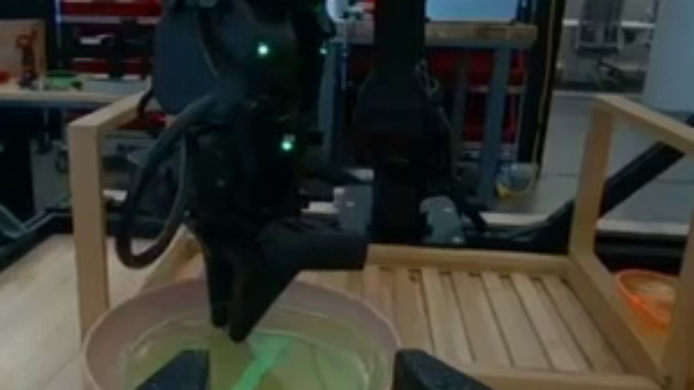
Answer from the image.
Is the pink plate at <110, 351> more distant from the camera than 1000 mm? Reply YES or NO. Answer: NO
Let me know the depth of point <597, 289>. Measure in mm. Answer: 622
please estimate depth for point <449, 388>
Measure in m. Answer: 0.091
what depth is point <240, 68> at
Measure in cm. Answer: 38.0
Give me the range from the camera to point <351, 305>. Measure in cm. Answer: 52.6
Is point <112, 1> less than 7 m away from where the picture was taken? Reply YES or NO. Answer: YES
